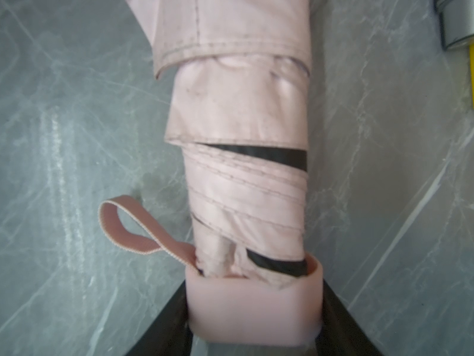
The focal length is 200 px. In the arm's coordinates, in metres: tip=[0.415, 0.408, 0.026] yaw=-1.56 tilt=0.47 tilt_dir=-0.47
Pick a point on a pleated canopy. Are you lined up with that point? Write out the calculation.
Pleated canopy: at (245, 191)
Going straight down, the gripper lands at: (252, 277)
Offset right in the picture ≈ -0.012 m
Offset up in the picture ≈ 0.048 m
Picture right, in the arm's axes = (cos(yaw), sin(yaw)) = (cos(-1.56), sin(-1.56)) = (0.011, -1.000)
Picture up, in the arm's axes = (-sin(yaw), cos(yaw)) = (1.000, 0.011)
Move = offset right × picture right + offset up × picture up = -0.012 × (0.011, -1.000) + 0.048 × (1.000, 0.011) = (0.048, 0.013) m
Target = tip + move = (0.415, 0.408) + (0.048, 0.013) = (0.463, 0.421) m
Length of the move = √(0.048² + 0.013²) = 0.050 m
Lined up (within 0.02 m)? 0.050 ≥ 0.02, so no
